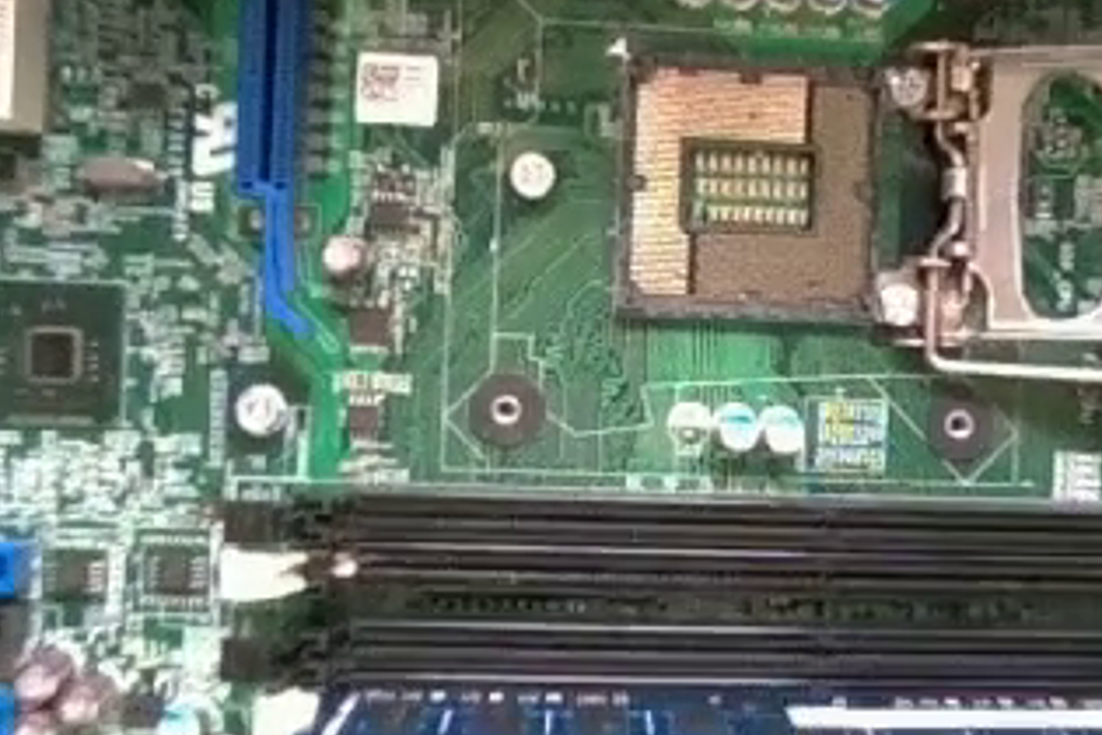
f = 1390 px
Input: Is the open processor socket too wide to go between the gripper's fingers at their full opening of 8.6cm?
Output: No
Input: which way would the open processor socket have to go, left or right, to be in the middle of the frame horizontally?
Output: left
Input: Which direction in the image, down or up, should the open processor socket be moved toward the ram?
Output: down
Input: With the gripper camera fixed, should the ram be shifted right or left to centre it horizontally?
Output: left
